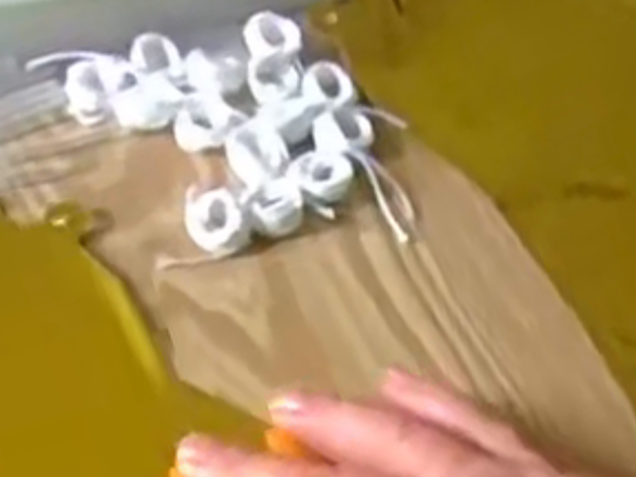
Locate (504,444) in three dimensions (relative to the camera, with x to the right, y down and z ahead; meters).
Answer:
(0.050, 0.055, 0.384)

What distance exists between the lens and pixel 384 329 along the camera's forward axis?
46.5cm

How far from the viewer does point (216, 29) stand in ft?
1.80

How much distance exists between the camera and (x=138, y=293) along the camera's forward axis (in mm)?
461

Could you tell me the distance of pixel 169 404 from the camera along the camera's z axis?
16.93 inches

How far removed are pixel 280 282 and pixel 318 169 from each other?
0.164 ft

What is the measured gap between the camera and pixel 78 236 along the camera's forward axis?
1.551 ft

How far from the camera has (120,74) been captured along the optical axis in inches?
20.55

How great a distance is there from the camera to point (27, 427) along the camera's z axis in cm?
41.9

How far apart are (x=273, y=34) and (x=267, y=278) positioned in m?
0.12

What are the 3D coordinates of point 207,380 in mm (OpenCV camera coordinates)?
(-34, 44, 439)

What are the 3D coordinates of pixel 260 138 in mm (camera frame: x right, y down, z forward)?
(-20, -35, 507)

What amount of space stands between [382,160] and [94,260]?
0.11 meters

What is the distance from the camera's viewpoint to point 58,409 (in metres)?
0.42

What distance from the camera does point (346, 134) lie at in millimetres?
515

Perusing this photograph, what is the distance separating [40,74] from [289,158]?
0.10 meters

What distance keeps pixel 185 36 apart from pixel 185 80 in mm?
28
